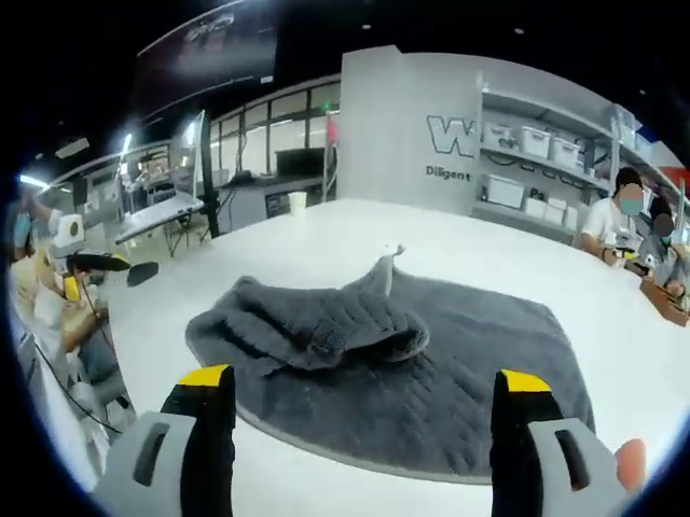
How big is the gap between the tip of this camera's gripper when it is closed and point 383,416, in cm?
9.6

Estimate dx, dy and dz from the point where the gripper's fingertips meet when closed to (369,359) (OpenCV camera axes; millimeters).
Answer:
(3, 46, 114)

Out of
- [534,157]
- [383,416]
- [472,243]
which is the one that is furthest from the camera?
[534,157]

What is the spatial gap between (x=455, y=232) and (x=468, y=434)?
0.688 m

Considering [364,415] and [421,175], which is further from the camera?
[421,175]

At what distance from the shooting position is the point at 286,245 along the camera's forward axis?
1.841 feet

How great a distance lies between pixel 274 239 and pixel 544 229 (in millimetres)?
2636

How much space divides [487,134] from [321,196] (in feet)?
6.912

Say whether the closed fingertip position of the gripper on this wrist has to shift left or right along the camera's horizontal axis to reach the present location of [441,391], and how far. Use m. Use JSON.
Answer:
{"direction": "right", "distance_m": 0.076}

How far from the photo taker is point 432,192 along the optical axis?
2516mm

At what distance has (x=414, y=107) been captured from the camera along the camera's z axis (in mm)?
2148

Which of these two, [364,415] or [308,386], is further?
[308,386]

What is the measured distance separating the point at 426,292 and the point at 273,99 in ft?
15.382

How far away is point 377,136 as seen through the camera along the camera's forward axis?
8.093ft

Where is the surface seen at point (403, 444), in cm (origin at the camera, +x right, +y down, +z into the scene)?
(4.0, 15.1, 15.0)

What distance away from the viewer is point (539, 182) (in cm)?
183.8

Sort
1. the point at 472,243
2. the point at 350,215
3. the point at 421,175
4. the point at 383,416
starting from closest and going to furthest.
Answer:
1. the point at 383,416
2. the point at 472,243
3. the point at 350,215
4. the point at 421,175

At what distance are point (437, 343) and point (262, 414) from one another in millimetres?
217

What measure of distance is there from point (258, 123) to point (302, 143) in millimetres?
1349

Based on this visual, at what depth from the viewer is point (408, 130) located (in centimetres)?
231.4

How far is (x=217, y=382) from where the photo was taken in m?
0.077

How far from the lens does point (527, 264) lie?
0.515 meters

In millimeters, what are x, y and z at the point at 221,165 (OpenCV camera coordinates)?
(-3262, -2507, 4374)

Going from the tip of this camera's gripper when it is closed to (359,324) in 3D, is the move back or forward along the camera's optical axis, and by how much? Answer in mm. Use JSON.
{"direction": "forward", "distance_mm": 77}

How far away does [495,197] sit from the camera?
1.908m

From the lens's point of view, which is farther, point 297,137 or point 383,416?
point 297,137

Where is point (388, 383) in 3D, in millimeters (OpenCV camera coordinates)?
(33, 118, 211)
